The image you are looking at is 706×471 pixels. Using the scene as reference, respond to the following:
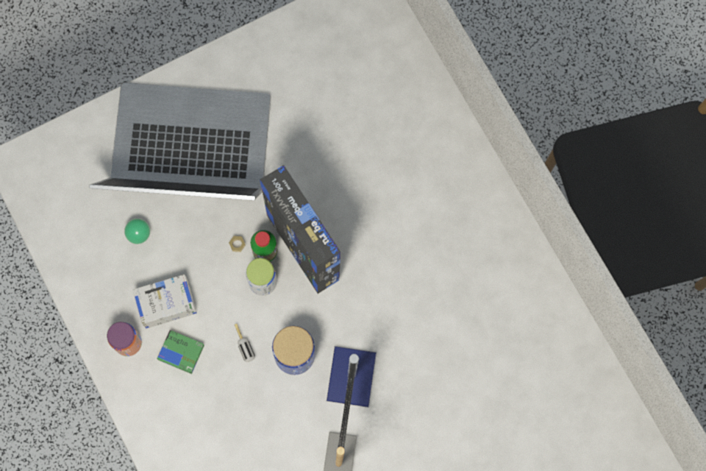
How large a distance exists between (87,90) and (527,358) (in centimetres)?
162.9

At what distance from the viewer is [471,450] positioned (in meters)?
2.67

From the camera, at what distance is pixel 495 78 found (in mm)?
3676

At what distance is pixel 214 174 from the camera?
2.79m

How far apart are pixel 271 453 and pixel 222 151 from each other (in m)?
0.68

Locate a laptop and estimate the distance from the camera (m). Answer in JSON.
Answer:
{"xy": [189, 141], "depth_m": 2.805}

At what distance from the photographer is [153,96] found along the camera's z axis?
9.281 ft

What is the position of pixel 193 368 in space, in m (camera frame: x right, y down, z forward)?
(-0.342, 0.284, 2.679)

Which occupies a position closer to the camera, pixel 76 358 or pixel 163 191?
pixel 163 191

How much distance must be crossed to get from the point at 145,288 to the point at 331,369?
0.43 metres

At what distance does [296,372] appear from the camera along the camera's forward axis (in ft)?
8.72

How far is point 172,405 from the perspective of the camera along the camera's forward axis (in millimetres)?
2681

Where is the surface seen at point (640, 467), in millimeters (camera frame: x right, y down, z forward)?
(612, 495, 2669)

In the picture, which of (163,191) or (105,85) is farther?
(105,85)

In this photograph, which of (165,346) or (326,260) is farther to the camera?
(165,346)

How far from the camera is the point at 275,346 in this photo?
257.3cm

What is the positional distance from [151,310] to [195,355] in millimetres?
135

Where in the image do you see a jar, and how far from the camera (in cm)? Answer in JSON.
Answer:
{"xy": [124, 338], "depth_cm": 260.0}

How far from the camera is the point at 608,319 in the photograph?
103.91 inches
